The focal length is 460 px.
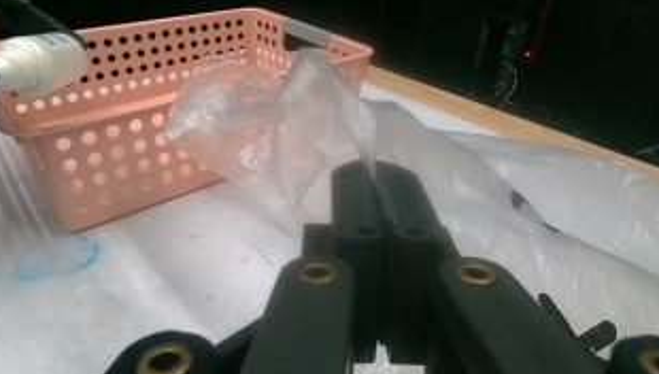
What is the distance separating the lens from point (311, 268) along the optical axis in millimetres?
74

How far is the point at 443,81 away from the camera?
1.648 meters

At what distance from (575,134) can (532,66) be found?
13.26 inches

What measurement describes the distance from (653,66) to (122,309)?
67.47 inches

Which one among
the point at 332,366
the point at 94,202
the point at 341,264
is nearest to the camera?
the point at 332,366

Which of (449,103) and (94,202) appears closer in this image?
(94,202)

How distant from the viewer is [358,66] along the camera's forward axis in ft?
1.340

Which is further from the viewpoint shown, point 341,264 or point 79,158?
point 79,158

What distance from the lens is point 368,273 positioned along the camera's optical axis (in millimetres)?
81

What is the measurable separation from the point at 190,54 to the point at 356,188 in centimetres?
47.0

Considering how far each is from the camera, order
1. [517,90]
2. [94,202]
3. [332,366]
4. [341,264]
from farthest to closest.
1. [517,90]
2. [94,202]
3. [341,264]
4. [332,366]

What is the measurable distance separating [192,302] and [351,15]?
131.6 centimetres

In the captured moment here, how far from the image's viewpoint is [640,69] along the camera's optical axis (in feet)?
4.878

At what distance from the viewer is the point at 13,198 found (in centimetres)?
35.0

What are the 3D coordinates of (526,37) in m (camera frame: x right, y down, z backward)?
(0.785, -0.599, -1.831)

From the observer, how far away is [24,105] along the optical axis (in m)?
0.431

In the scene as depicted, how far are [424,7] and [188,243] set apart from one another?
137.6 cm

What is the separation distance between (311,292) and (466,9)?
1662 millimetres

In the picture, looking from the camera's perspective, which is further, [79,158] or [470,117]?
[470,117]

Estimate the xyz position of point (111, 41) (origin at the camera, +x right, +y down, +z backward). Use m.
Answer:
(-0.218, -0.146, -0.461)

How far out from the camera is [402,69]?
1567 millimetres

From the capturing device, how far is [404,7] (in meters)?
1.479

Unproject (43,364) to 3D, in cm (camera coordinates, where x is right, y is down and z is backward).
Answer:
(-14.3, 8.9, -23.1)
